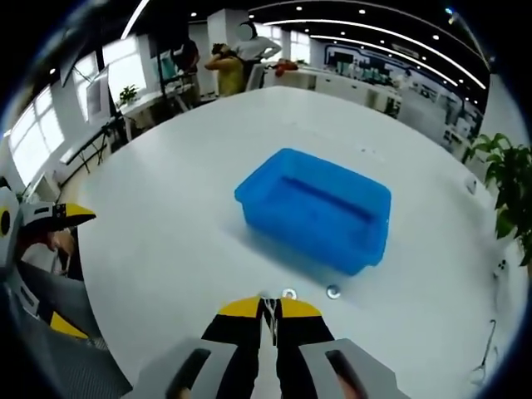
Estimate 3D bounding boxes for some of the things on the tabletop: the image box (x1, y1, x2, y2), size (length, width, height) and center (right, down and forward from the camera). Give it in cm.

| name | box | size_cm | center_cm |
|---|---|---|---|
| blue plastic bin | [234, 149, 391, 275] | [17.0, 12.2, 5.1] | [6.4, 0.6, 20.8] |

